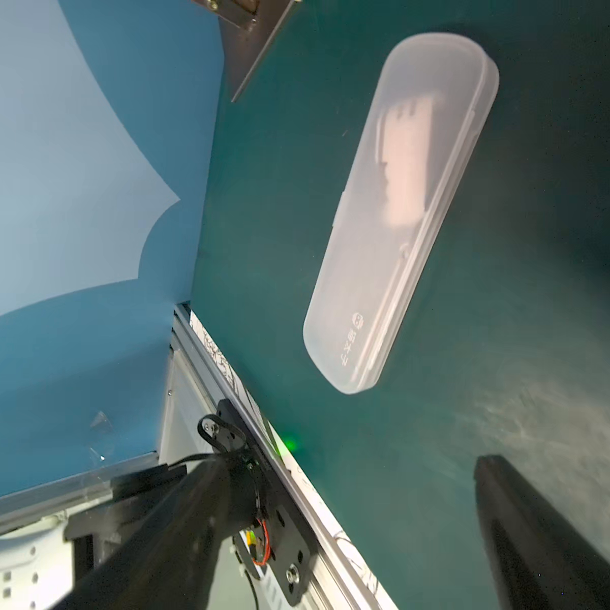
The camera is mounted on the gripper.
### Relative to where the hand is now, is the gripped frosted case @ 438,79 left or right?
Easy: right.

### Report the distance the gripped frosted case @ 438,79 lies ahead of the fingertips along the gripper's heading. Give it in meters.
0.152 m from the fingertips.

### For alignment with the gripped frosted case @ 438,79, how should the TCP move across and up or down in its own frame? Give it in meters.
You'd move 0.046 m right and 0.098 m up.

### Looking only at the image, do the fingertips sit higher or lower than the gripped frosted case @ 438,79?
In the image, the fingertips appear lower than the gripped frosted case @ 438,79.

